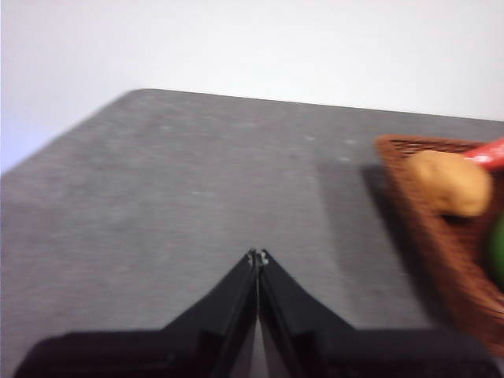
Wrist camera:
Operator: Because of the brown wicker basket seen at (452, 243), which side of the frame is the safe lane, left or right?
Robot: left
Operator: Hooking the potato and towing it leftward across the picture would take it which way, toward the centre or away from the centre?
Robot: toward the centre
